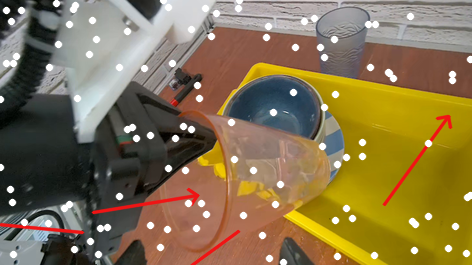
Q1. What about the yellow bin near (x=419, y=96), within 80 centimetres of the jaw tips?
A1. Yes

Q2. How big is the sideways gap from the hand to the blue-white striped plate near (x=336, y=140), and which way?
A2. Right: 21.5 centimetres

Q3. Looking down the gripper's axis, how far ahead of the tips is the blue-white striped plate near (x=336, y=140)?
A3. About 25.9 centimetres

